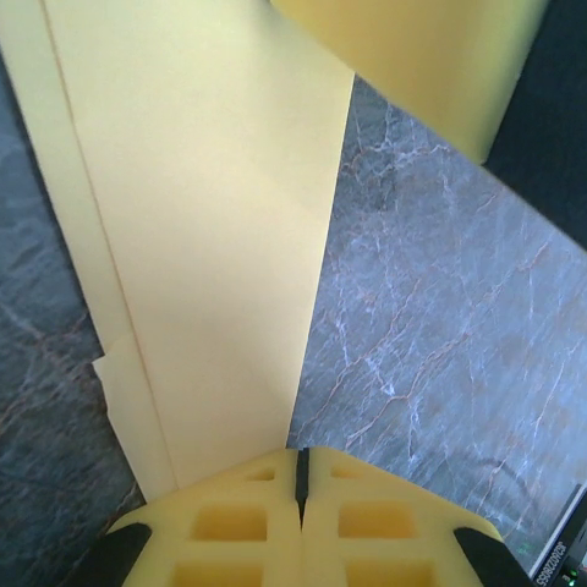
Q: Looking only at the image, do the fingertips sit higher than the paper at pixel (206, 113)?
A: No.
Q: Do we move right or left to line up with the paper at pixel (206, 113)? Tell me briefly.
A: From the hand's current position, the paper at pixel (206, 113) is to the left.
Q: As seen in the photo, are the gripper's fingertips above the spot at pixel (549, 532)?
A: Yes.
